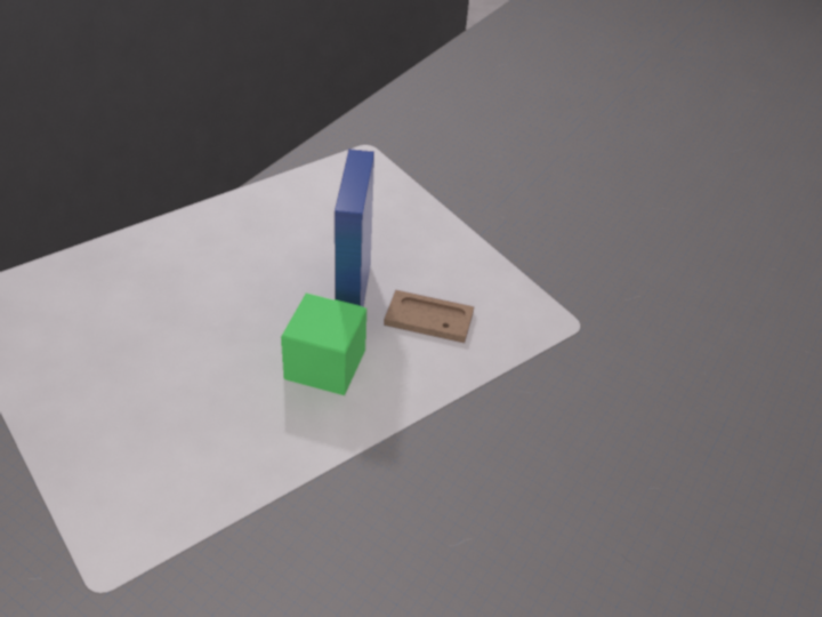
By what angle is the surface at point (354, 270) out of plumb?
about 0 degrees
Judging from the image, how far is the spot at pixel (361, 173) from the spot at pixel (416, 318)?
about 0.147 meters
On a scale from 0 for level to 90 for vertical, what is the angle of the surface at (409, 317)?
about 1 degree
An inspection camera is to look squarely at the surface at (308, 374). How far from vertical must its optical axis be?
about 90 degrees
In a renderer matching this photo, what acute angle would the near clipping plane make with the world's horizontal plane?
about 46 degrees
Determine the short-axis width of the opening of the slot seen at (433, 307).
about 0.014 meters
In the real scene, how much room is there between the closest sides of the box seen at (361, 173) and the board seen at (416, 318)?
about 0.021 meters
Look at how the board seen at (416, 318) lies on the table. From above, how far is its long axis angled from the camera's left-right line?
about 14 degrees
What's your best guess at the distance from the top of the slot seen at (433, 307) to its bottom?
about 0.004 meters
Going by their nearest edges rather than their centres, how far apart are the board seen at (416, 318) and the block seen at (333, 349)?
about 0.037 meters
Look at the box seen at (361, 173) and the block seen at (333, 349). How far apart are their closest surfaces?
about 0.018 meters
